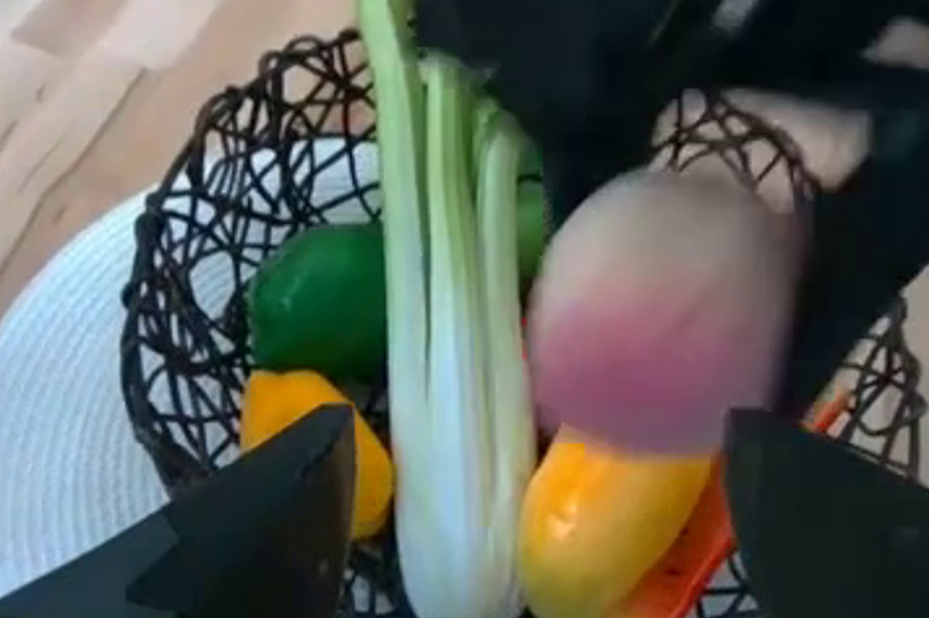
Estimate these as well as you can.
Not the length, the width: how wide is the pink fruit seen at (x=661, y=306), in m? 0.051 meters.
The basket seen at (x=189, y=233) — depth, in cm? 32.8 centimeters.
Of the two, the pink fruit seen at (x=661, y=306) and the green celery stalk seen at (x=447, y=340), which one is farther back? The green celery stalk.
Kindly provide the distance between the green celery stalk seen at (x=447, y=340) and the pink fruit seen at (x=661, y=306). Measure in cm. 16.4 centimeters.
